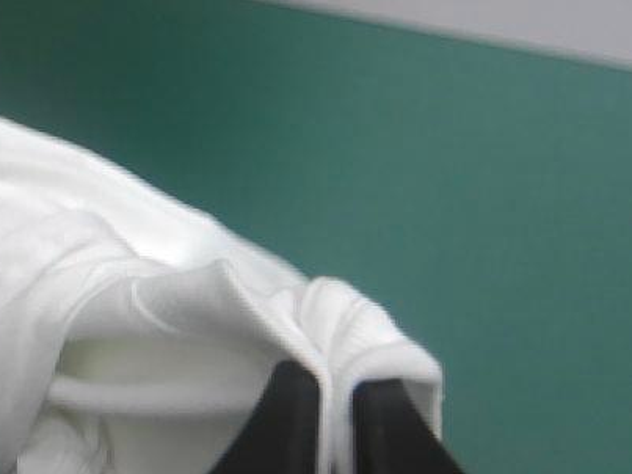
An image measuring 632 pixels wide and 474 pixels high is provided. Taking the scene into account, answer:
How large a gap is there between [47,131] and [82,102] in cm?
3.5

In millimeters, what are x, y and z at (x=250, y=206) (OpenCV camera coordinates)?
(-48, -22, 565)

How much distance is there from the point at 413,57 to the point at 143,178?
9.44 inches

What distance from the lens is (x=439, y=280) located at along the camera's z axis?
0.541 m

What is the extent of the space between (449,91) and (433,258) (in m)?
0.150

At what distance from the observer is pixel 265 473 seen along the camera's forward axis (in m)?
0.086

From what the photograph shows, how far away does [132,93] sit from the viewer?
0.609 meters

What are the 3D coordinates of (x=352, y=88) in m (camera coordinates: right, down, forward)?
(0.029, -0.119, 0.616)

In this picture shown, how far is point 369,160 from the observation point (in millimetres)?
584

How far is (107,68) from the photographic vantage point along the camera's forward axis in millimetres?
620

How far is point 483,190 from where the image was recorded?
0.574 meters

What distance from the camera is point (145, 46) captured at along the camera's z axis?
0.632 metres

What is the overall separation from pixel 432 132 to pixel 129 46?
256mm

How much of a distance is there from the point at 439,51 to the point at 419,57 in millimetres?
19

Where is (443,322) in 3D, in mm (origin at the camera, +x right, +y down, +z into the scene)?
(86, 58, 527)

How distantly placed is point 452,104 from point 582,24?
0.561 feet

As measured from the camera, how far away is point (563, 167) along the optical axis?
1.920ft

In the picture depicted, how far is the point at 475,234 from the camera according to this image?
1.830ft
